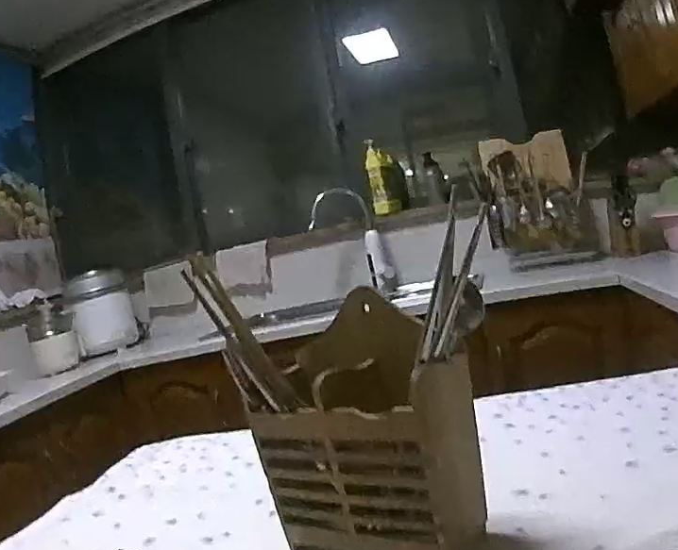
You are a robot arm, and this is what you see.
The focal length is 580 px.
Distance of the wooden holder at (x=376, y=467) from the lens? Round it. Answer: 1 ft
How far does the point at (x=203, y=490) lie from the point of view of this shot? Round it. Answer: 2 ft
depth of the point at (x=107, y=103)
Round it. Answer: 8 ft
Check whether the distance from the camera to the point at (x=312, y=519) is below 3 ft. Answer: yes
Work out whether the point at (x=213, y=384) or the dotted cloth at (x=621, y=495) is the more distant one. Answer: the point at (x=213, y=384)
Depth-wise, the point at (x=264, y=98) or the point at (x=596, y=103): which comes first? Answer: the point at (x=596, y=103)
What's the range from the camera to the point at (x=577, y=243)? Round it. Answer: 6 ft
